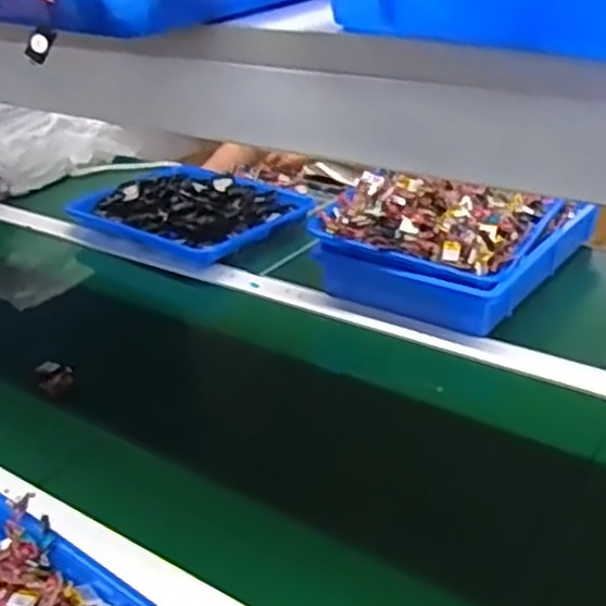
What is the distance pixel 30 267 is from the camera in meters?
1.365

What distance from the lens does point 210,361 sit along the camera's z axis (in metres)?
2.114

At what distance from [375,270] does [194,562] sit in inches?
15.17

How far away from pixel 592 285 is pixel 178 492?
2.086ft

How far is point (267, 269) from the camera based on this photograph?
3.525ft

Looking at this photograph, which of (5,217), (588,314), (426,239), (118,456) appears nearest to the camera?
(118,456)

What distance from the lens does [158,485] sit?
2.457 feet

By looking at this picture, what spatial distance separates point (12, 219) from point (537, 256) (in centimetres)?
77.4

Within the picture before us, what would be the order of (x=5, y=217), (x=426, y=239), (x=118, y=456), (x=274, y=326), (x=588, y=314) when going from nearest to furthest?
(x=118, y=456) < (x=426, y=239) < (x=588, y=314) < (x=5, y=217) < (x=274, y=326)

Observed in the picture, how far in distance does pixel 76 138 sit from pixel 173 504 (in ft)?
2.741

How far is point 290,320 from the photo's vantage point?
1856 millimetres

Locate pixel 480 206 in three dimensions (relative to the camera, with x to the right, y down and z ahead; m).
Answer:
(0.215, -0.115, 0.997)

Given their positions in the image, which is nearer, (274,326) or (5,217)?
(5,217)

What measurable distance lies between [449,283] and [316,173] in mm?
625

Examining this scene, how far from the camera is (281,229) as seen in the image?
114.3cm

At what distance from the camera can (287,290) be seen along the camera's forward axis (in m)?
1.004

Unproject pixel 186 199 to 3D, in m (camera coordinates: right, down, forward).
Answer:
(-0.169, -0.148, 1.178)

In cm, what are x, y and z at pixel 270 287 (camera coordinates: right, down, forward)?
(-4.0, -1.8, 101.5)

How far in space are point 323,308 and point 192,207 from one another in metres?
0.282

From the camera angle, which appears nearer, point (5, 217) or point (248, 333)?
point (5, 217)

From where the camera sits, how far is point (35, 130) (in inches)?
52.62

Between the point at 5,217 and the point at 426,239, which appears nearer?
the point at 426,239

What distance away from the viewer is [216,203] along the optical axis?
3.835ft
